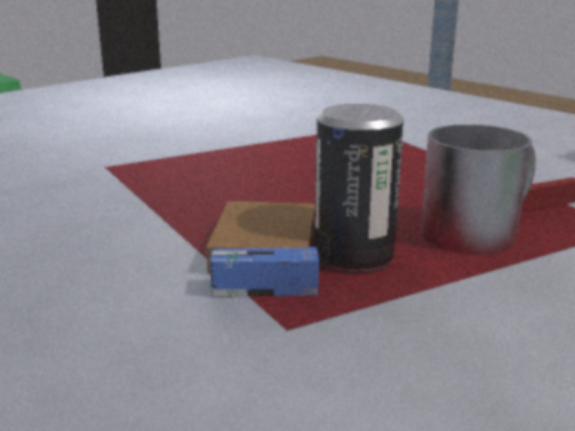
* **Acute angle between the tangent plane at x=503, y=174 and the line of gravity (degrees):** 1
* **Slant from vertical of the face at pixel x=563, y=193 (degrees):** 0
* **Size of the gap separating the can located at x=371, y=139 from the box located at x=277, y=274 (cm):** 2.1
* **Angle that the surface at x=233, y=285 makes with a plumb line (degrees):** 0
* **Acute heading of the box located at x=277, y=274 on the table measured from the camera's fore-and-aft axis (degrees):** 88
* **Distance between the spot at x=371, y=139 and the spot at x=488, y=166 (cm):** 10.9
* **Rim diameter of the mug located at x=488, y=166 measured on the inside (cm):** 8.0
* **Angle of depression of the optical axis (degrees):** 22
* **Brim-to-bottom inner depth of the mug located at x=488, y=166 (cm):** 8.8
